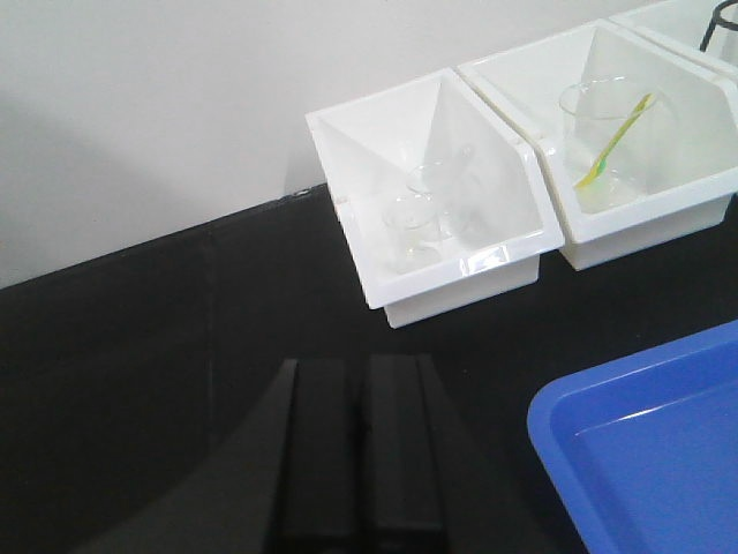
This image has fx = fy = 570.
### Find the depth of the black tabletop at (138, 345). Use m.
Roughly 0.555 meters from the viewpoint.

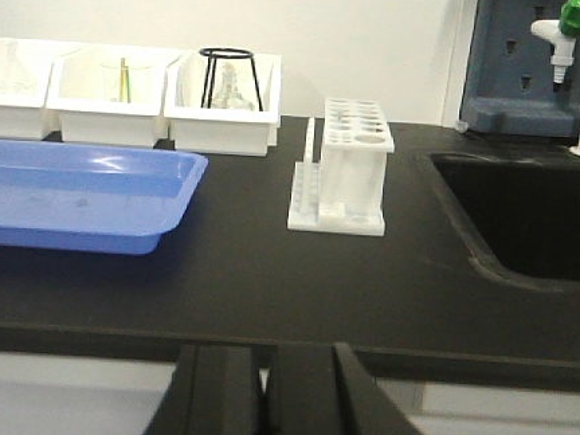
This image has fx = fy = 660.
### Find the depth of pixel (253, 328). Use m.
Roughly 0.503 meters from the viewpoint.

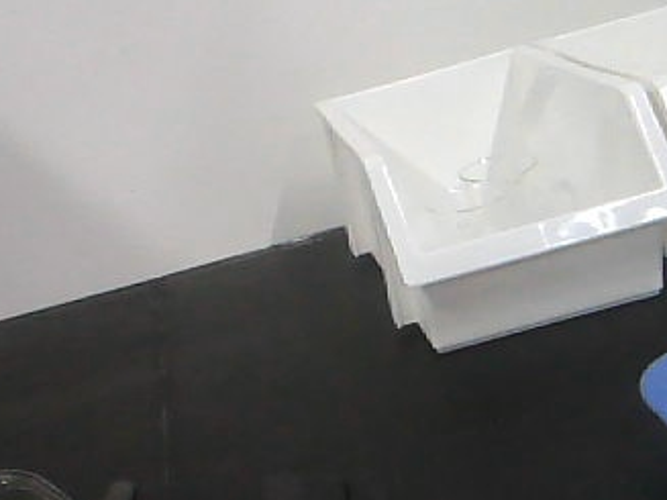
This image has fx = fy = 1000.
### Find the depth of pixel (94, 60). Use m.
Roughly 0.750 meters from the viewpoint.

